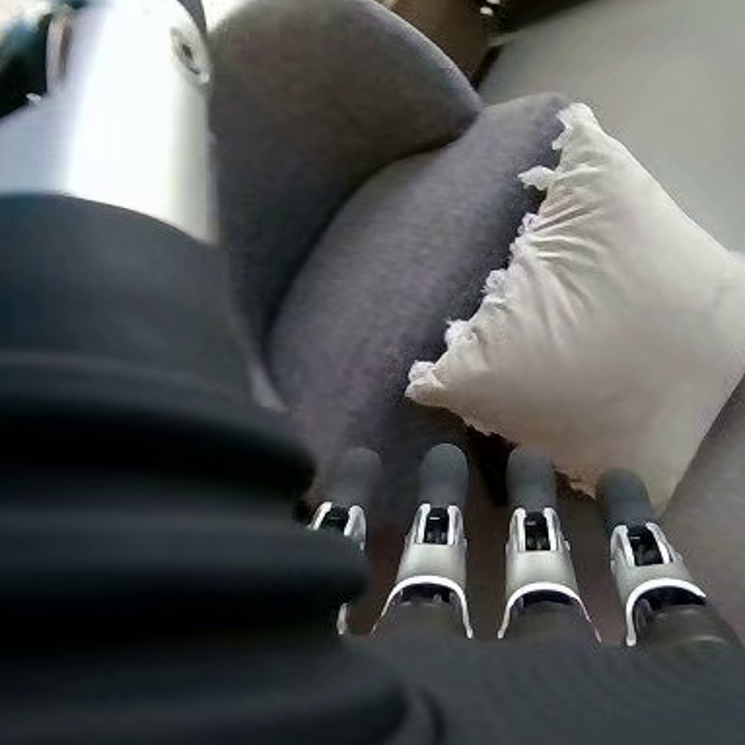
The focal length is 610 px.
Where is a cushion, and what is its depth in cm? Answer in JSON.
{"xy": [609, 337], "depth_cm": 73.5}
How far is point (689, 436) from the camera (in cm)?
81.3
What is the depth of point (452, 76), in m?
0.988
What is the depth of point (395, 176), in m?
1.129
